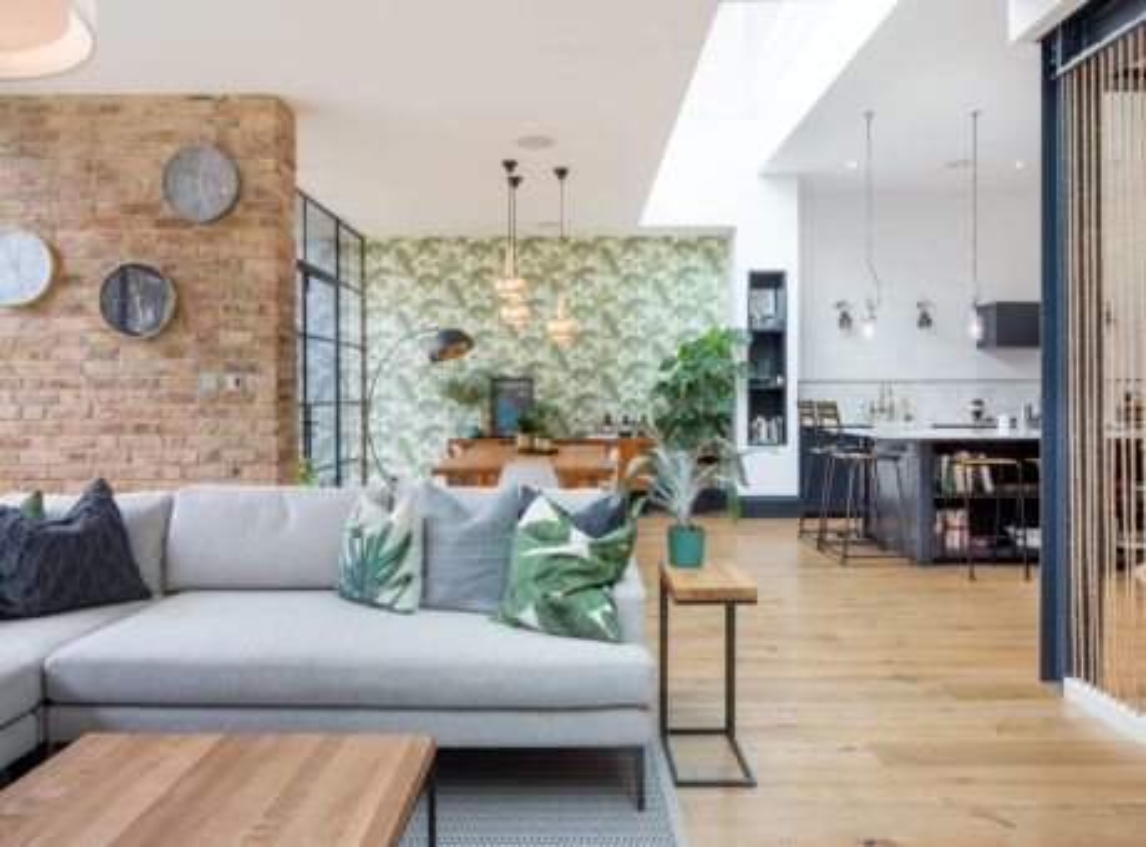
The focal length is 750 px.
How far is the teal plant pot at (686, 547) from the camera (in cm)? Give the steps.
Opposite edges: (691, 525), (691, 568)
True size ≈ 15.0 cm
Size in pixels = 568 - 525 = 43 px
Depth = focal length × true size / size in pixels = 750 × 15.0 / 43 = 261.6 cm
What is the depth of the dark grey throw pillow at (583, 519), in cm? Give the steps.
Opposite edges: (516, 509), (625, 518)
True size ≈ 38.3 cm
Size in pixels = √((625 - 516)² + (518 - 509)²) = 109 px
Depth = focal length × true size / size in pixels = 750 × 38.3 / 109 = 263.5 cm
